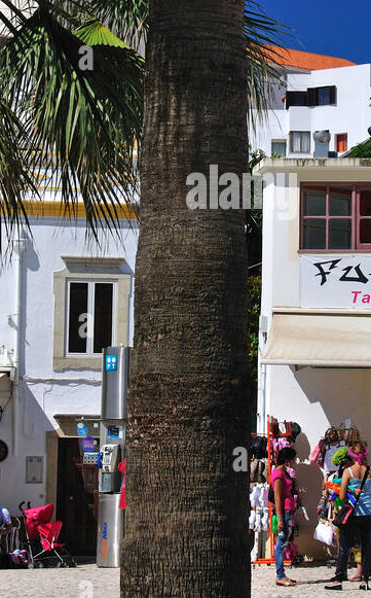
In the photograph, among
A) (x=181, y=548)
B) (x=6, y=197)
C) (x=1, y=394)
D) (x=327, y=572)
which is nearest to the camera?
(x=181, y=548)

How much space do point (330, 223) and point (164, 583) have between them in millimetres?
15562

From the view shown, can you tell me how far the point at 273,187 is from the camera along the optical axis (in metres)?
21.8

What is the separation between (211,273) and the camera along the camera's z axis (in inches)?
257

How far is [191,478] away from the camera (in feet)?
21.0

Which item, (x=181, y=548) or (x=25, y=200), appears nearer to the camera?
(x=181, y=548)

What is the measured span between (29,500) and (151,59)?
18.9 meters

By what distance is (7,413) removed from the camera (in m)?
25.1

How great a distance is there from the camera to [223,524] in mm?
6441

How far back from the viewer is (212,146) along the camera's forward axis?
6.57 m

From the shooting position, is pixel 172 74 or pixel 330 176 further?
pixel 330 176

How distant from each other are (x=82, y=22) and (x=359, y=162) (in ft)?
36.7

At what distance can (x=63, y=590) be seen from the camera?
18330 millimetres

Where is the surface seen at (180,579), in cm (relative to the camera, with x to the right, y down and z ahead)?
(-2, 127, 638)

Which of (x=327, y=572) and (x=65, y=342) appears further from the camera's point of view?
(x=65, y=342)

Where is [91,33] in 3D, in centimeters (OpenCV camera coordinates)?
(-69, -194, 1018)

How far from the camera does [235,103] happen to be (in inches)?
263

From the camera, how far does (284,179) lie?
71.1 feet

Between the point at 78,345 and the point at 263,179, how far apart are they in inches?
207

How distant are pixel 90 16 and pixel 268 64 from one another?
4.72 feet

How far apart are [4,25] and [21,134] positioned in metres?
0.84

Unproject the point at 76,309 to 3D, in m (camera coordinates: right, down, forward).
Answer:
(-1.99, 0.18, 25.66)

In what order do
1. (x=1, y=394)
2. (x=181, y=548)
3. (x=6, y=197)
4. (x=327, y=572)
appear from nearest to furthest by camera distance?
1. (x=181, y=548)
2. (x=6, y=197)
3. (x=327, y=572)
4. (x=1, y=394)
